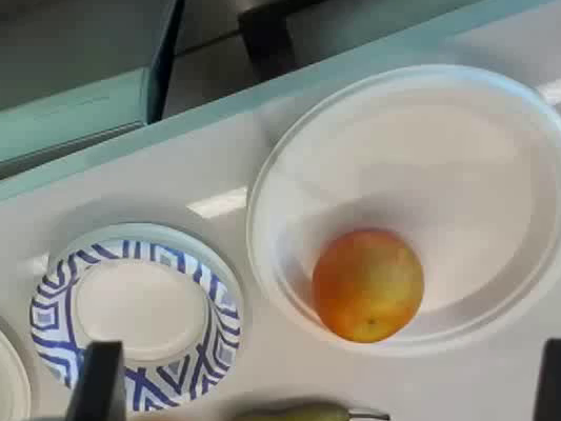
Along the camera's viewing axis, the spot at pixel 481,58 is 19.7 inches out.
The distance separating the white plate at pixel 459,179 and the round red-orange fruit at pixel 367,285 is roughly 3.8 inches.
The blue-patterned plate at pixel 143,309 has a depth from the camera of 22.6 inches.
The picture puts the round red-orange fruit at pixel 367,285 at a depth of 20.0 inches.
Looking through the camera, the white plate at pixel 459,179 is about 21.1 inches away.
From the lens, the spot at pixel 272,123 is about 20.1 inches away.
The distance from the camera to the spot at pixel 472,165 is 20.9 inches.
As the crow flies, the spot at pixel 213,384 to the blue-patterned plate at pixel 143,309 is 3.1 inches.
